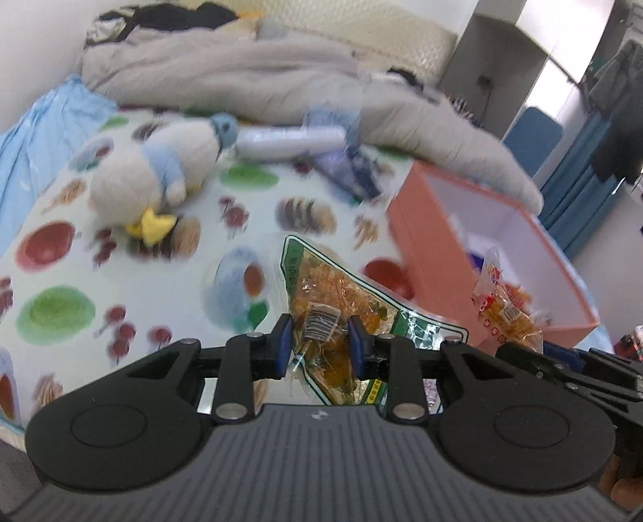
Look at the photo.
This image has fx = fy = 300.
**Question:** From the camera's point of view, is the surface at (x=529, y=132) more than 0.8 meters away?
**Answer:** yes

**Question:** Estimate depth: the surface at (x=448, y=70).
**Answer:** 1.693 meters

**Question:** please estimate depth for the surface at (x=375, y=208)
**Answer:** 0.564 meters

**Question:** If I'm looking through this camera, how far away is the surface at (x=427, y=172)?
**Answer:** 0.511 meters

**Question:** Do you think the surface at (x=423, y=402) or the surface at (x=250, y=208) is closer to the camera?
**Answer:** the surface at (x=423, y=402)

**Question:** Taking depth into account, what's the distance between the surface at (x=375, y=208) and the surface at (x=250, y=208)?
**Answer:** 0.241 meters

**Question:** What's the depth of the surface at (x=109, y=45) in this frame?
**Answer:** 0.694 meters

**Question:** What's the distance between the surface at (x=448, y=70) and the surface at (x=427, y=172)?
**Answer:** 1.776 meters

